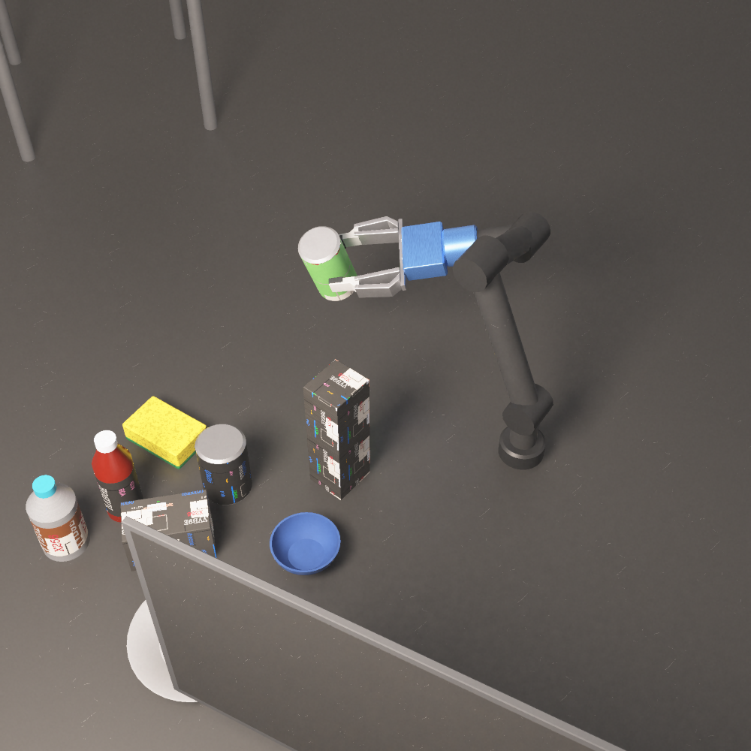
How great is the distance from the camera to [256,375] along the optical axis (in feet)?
5.784

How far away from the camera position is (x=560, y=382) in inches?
68.99

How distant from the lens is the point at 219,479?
60.41 inches

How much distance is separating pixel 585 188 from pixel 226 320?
2.544 feet

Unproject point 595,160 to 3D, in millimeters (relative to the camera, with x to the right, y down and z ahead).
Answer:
(452, -441, 2161)

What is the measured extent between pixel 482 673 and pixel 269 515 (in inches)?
15.46

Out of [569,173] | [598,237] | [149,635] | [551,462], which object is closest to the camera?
[149,635]

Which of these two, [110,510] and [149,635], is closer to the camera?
[149,635]

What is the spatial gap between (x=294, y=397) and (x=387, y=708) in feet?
2.630

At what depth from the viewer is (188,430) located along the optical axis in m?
1.637

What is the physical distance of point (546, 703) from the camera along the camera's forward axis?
1.377 meters

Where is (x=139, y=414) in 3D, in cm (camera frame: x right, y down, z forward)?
(-37.2, 6.2, 165.8)

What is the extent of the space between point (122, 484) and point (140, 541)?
52.0 cm

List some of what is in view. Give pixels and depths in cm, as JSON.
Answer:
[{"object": "bottle", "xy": [57, 520], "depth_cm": 145.0}]

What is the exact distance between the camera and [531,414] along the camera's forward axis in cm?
153.9

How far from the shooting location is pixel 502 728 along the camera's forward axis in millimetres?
905

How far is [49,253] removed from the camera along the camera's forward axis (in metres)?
1.970

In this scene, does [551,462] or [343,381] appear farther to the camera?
[551,462]
